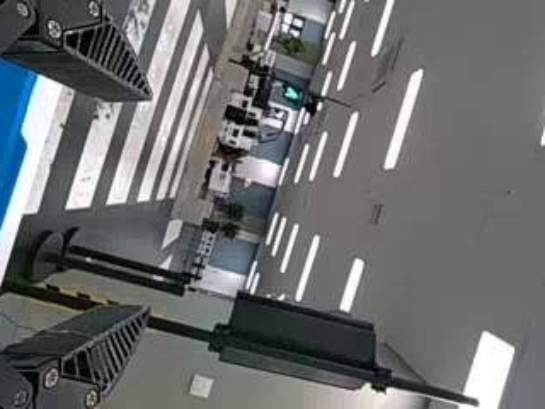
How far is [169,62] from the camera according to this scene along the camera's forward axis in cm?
350.6

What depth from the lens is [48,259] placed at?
2192 millimetres

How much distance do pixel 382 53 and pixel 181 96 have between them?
351.3cm

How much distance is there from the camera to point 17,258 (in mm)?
1945

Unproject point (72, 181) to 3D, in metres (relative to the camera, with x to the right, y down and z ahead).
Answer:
(-1.227, -0.142, 2.290)

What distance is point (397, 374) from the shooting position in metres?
2.731

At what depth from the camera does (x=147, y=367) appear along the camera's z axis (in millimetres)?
2274

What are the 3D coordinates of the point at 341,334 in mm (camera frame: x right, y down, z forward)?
(327, 617, 1734)

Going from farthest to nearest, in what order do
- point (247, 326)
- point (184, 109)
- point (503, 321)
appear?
point (184, 109) → point (503, 321) → point (247, 326)

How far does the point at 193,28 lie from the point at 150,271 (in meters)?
2.768

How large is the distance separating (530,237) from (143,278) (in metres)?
2.289

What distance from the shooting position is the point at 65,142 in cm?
207.2

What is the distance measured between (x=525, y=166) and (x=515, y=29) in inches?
49.00

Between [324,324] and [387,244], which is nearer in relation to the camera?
[324,324]

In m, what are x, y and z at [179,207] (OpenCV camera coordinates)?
(-1.622, 0.043, 6.517)

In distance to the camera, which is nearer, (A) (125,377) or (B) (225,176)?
(A) (125,377)

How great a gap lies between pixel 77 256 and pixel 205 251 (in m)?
6.374

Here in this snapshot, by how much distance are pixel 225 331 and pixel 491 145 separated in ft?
7.580

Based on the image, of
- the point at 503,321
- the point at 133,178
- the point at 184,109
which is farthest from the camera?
the point at 184,109

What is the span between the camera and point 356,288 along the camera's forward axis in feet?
14.077

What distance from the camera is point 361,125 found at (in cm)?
598.8

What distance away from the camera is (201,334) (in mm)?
1565
